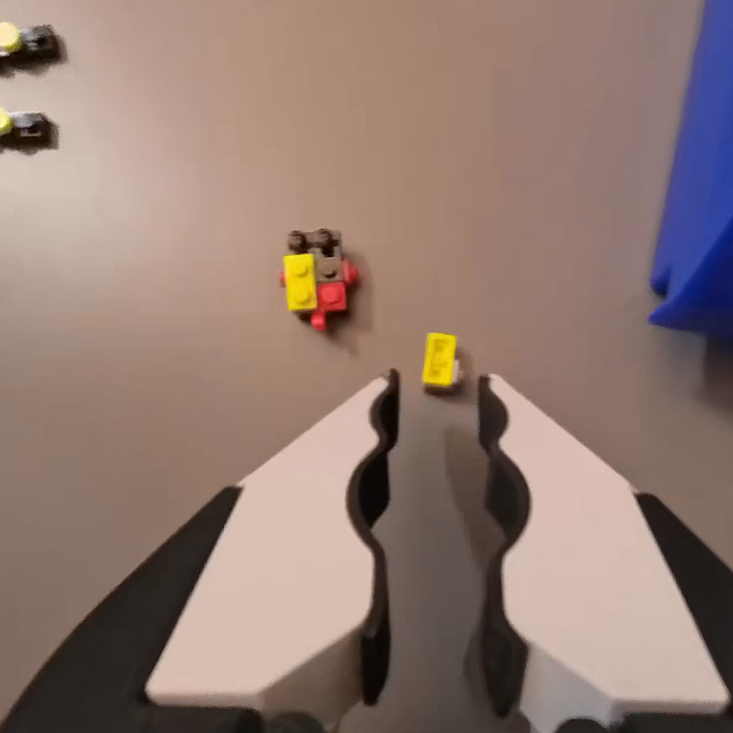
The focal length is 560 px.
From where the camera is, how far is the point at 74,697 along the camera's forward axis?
64mm

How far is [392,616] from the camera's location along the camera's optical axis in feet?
0.54

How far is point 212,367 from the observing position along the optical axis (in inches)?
7.23

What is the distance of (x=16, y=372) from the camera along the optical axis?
191mm

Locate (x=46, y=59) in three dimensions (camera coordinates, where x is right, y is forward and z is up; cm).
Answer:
(-9.8, 20.7, 9.5)

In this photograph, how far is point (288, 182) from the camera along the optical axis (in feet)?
0.62

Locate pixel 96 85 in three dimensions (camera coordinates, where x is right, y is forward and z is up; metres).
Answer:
(-0.082, 0.203, 0.087)

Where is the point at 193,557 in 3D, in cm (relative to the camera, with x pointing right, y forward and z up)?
(-2.4, 8.2, -2.8)

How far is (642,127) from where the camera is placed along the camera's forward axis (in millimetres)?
178

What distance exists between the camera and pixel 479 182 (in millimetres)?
182

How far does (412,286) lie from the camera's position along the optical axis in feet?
0.59

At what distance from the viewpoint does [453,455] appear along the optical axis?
0.555 feet
